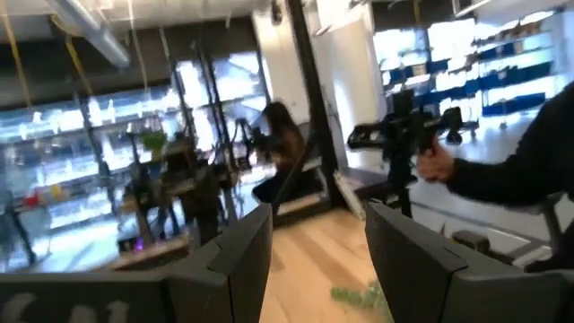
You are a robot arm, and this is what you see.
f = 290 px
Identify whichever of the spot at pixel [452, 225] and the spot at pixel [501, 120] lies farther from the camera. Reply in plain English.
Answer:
Between the spot at pixel [452, 225] and the spot at pixel [501, 120], the object deeper in the scene is the spot at pixel [501, 120].
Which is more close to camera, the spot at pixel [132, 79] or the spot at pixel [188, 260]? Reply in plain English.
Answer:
Between the spot at pixel [132, 79] and the spot at pixel [188, 260], the one closer to the camera is the spot at pixel [188, 260].
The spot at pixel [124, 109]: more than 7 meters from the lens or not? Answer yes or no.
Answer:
no
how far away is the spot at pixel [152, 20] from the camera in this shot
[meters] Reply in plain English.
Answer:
The distance between the lens and the spot at pixel [152, 20] is 3.44 meters.
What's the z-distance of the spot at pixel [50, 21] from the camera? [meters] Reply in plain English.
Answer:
From the lens, the spot at pixel [50, 21] is about 3.16 meters away.
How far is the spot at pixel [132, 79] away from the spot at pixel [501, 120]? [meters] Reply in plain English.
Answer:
The spot at pixel [132, 79] and the spot at pixel [501, 120] are 4.75 meters apart.
